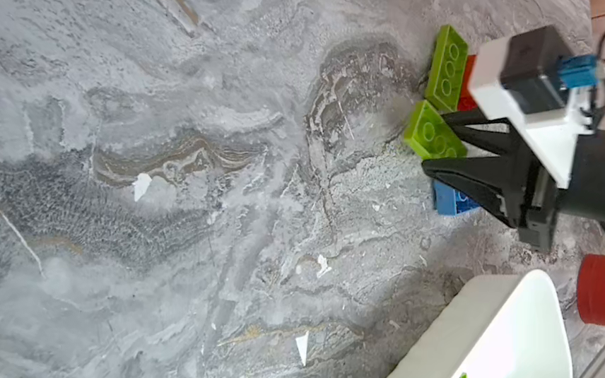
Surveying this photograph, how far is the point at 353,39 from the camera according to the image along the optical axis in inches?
13.32

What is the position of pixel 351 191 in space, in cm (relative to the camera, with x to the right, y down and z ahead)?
(3.6, 0.2, 33.5)

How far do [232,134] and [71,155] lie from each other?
76 millimetres

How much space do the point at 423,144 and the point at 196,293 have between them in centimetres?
18.8

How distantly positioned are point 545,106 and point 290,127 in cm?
15.5

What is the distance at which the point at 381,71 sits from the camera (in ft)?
1.161

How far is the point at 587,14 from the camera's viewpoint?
23.22 inches

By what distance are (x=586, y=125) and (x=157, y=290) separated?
244 mm

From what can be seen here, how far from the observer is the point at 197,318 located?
0.899ft

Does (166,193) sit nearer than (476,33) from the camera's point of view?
Yes

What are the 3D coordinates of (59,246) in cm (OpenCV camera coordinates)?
(-10.0, 2.3, 24.2)

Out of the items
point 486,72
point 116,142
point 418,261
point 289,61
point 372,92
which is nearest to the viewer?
point 486,72

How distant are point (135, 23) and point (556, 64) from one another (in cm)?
20.8

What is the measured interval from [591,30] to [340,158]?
574 millimetres

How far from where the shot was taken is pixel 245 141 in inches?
11.47

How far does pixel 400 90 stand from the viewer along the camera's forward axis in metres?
0.366

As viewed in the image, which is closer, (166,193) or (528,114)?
(528,114)

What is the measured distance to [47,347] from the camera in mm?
239

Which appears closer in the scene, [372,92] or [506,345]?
[372,92]

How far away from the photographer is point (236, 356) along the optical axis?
287mm

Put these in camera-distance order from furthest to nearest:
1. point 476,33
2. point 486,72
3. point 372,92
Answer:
point 476,33, point 372,92, point 486,72

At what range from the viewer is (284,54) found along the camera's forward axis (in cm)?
30.7

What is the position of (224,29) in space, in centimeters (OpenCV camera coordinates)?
(-3.9, -8.3, 28.6)
